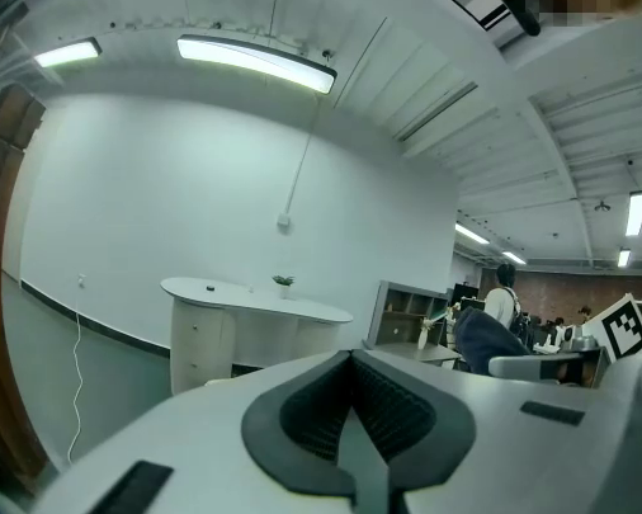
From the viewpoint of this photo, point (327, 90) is 4 feet away.
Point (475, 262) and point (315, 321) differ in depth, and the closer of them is point (315, 321).
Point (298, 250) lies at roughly 5 feet from the camera.
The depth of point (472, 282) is 14 feet.
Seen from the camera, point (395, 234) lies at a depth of 6 feet.
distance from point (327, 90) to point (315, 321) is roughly 5 feet
